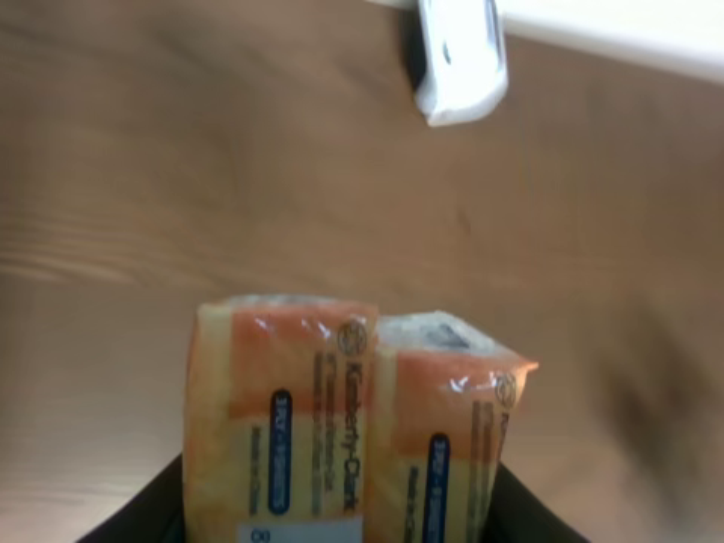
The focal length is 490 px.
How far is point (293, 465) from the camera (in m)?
0.068
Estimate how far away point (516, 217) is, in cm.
57.7
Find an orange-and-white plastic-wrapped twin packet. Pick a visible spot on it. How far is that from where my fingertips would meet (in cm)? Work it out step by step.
Where the fingertips would meet: pixel (323, 445), depth ≈ 9.5 cm
Orange-and-white plastic-wrapped twin packet: pixel (281, 359), depth ≈ 6.9 cm
Ahead = object depth − fingertip depth = 6.9 − 9.5 = -2.6 cm
Right of the fingertips ≈ -0.6 cm
Down from the fingertips ≈ -2.1 cm
Straight-line distance = √(ahead² + right² + down²) = √((-2.6)² + (-0.6)² + (-2.1)²) = 3.4 cm
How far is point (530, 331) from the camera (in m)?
0.551
